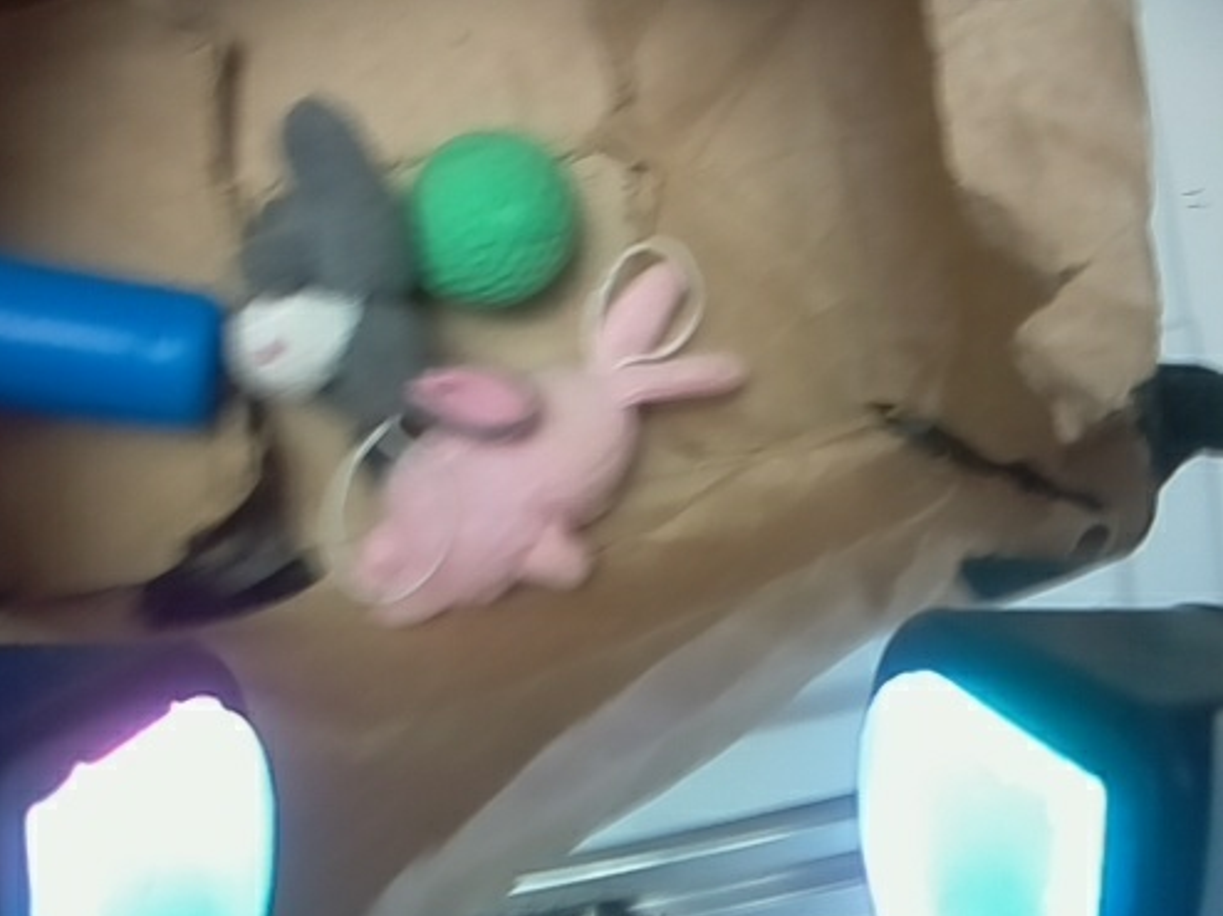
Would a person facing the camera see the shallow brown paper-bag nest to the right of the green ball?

no

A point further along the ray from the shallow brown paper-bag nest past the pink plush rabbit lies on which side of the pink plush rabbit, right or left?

left

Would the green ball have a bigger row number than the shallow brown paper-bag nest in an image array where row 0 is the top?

yes

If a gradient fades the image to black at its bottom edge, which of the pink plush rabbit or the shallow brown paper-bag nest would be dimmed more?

the pink plush rabbit

